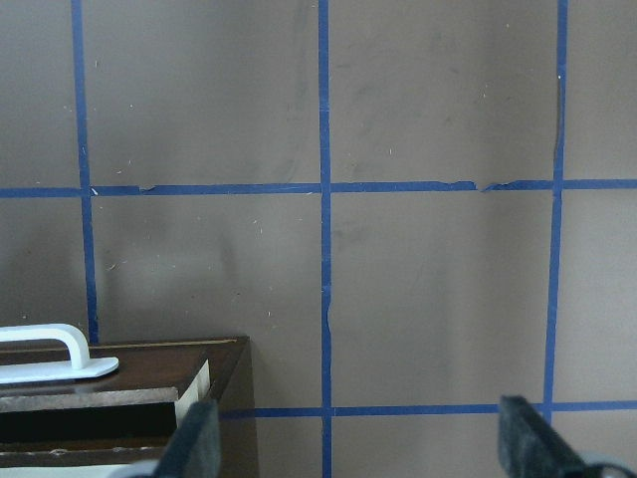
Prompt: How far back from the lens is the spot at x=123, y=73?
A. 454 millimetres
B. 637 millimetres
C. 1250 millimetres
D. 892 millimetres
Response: A. 454 millimetres

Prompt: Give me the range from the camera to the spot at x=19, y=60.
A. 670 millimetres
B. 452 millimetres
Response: B. 452 millimetres

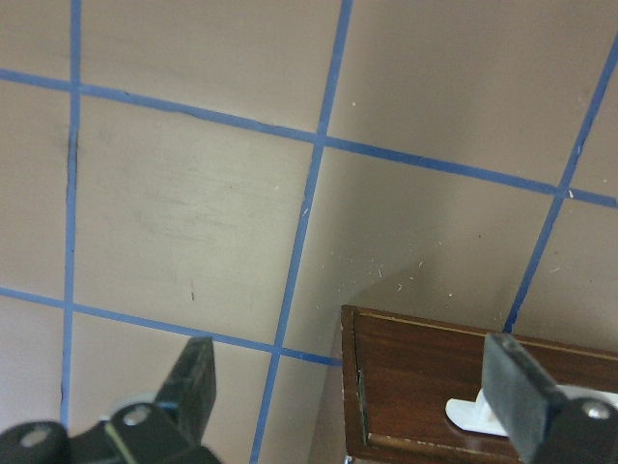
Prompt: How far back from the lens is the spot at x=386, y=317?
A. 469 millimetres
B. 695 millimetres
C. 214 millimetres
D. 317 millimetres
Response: A. 469 millimetres

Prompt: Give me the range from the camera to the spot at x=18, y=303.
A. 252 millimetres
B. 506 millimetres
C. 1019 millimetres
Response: B. 506 millimetres

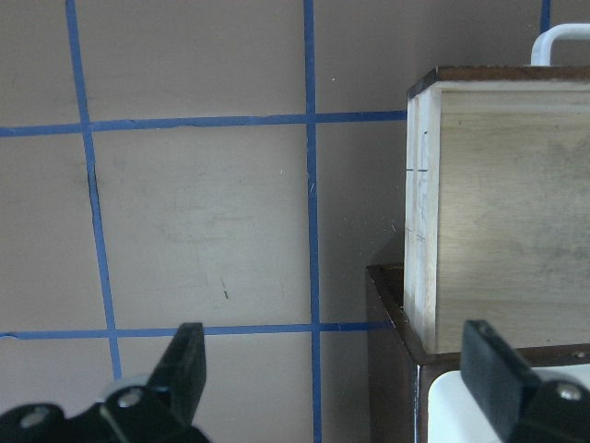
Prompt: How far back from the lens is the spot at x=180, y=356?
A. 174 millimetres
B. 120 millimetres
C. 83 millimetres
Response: B. 120 millimetres

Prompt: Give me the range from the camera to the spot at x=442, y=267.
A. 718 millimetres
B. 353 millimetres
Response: B. 353 millimetres

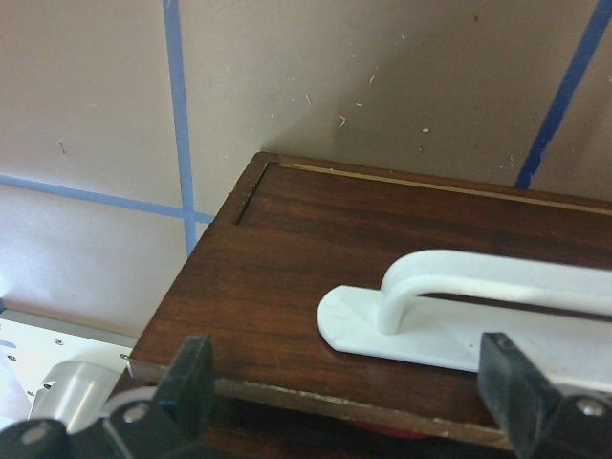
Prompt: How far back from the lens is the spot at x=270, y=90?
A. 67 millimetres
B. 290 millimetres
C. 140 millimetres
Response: B. 290 millimetres

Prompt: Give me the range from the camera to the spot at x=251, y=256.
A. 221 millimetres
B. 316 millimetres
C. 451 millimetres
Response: A. 221 millimetres

